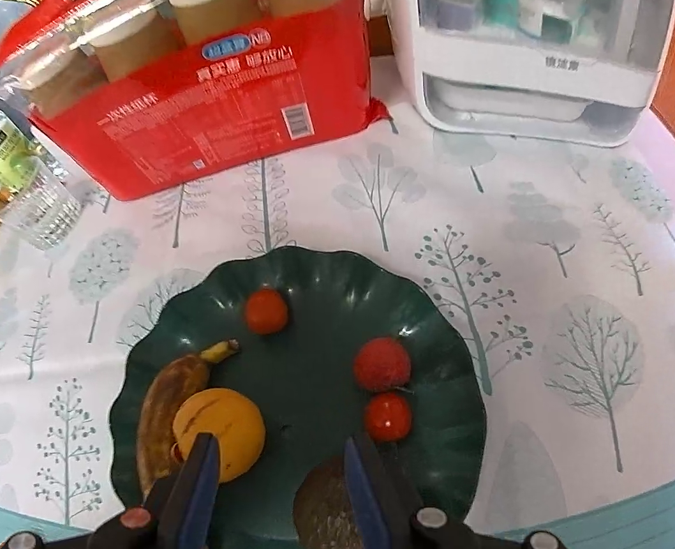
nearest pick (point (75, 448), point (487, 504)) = Point (487, 504)
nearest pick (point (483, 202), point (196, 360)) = Point (196, 360)
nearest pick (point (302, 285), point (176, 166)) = Point (302, 285)
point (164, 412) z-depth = 207 millimetres
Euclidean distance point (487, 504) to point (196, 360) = 209 millimetres
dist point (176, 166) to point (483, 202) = 272 millimetres
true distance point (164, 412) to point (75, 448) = 119 millimetres
